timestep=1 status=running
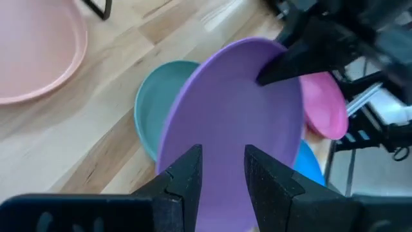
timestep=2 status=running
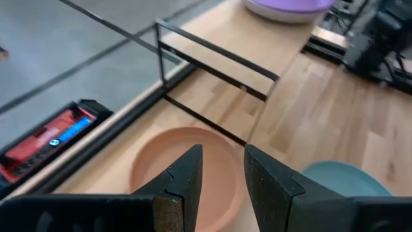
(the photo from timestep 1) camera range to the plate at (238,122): 215 mm.
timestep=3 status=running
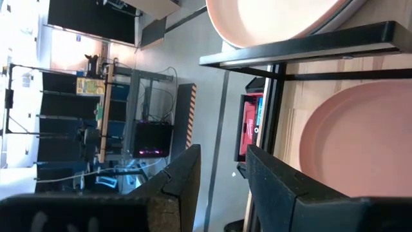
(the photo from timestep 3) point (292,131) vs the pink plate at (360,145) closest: The pink plate at (360,145).
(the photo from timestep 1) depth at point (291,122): 249 mm.
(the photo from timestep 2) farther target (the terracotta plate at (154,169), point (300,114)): Point (300,114).
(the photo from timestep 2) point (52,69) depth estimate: 1691 mm.
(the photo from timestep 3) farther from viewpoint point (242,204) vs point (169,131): Point (169,131).
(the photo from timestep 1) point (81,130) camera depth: 249 mm.
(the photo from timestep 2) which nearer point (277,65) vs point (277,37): Point (277,65).
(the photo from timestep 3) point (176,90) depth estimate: 2881 mm.
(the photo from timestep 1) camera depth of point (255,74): 209 mm.
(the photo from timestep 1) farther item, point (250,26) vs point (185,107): Point (250,26).
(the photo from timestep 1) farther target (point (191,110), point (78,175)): Point (78,175).
